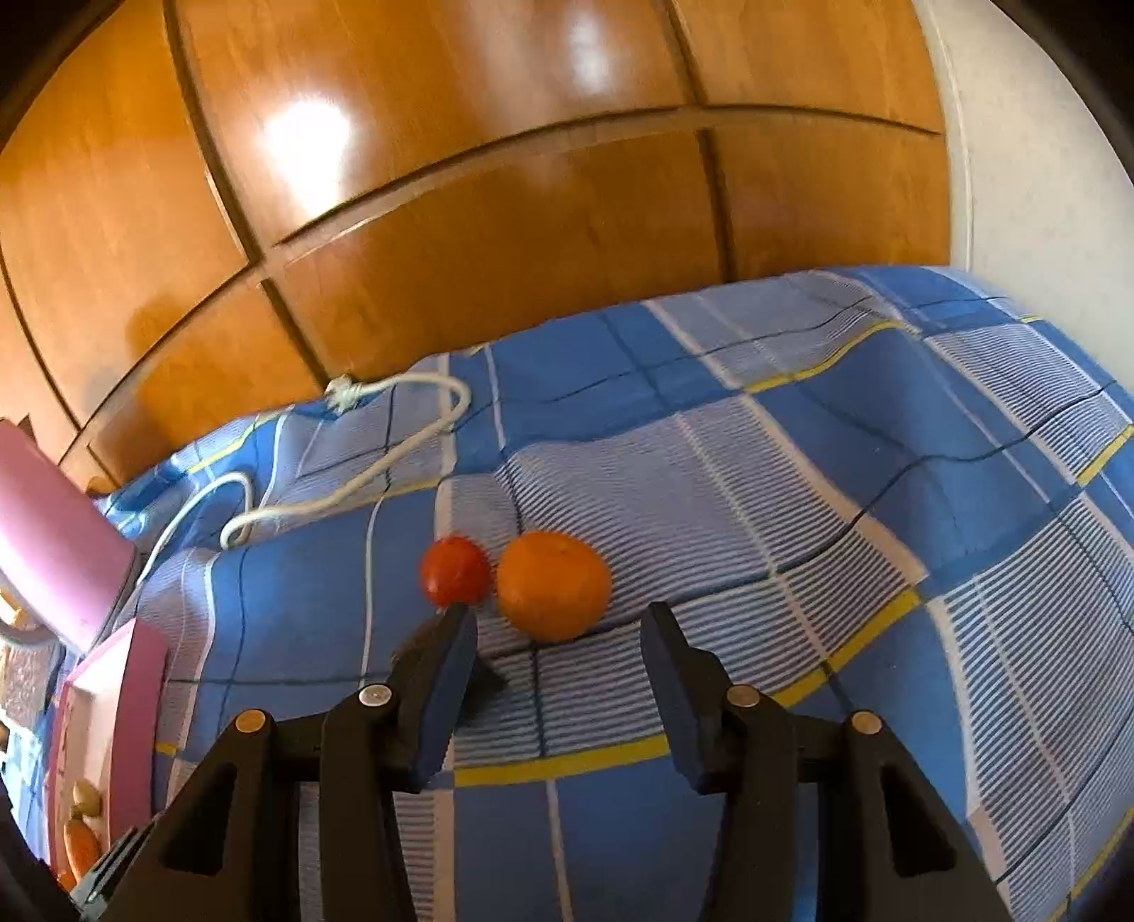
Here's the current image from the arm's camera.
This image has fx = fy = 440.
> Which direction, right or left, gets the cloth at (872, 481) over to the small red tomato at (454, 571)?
left
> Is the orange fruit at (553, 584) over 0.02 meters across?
yes
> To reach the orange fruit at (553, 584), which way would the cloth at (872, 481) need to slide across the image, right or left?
left
